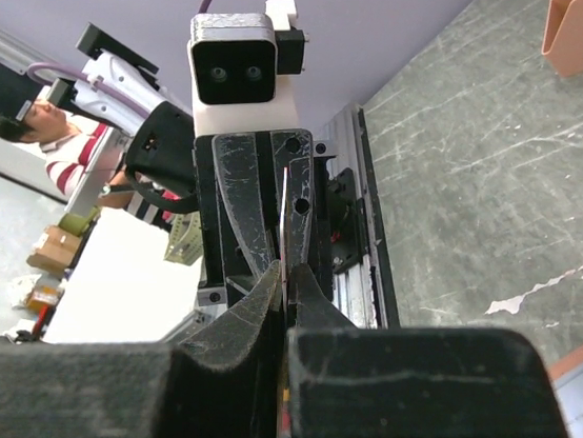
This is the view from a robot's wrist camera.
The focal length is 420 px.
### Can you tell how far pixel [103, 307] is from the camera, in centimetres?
About 240.7 centimetres.

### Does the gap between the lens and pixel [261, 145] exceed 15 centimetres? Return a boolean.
true

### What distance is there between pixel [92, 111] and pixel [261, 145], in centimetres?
27.9 centimetres

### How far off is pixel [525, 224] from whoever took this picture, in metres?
Estimated at 0.400 metres.

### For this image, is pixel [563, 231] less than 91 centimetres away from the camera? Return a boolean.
true

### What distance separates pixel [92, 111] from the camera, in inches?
About 16.2 inches from the camera.

